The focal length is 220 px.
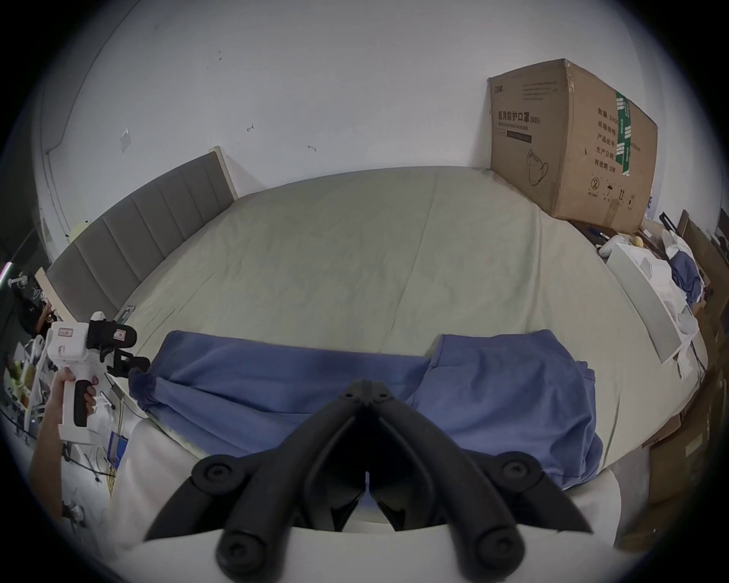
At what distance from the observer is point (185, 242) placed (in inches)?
29.32

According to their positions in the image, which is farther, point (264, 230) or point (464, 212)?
point (264, 230)

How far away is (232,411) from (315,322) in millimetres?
164

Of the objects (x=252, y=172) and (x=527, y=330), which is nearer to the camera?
(x=527, y=330)

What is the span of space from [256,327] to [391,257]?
0.262 metres

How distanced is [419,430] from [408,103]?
1.173 metres

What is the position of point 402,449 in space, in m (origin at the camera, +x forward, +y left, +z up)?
(0.060, -0.013, -0.054)

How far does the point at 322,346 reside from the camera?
0.880 ft

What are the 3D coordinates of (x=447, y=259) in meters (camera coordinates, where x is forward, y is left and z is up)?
(0.362, -0.148, 0.058)

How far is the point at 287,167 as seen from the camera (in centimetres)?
103.8

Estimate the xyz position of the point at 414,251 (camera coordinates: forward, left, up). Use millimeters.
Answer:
(393, -94, 77)

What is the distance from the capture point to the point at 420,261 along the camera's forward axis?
14.41 inches

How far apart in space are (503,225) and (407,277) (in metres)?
0.306

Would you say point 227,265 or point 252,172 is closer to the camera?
point 227,265

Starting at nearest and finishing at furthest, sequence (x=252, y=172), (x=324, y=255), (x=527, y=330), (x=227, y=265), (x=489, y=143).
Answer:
(x=527, y=330) → (x=324, y=255) → (x=227, y=265) → (x=489, y=143) → (x=252, y=172)

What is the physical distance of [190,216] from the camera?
2.672 feet

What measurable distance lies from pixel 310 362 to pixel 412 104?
44.27 inches

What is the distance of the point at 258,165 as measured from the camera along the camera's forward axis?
103.1cm

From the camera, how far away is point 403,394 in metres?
0.195

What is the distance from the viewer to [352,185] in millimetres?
787

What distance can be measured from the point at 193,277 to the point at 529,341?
73.5cm

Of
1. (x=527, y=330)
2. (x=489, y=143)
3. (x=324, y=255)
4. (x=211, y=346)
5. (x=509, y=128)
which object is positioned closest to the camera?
(x=527, y=330)

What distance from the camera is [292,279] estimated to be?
38.3cm
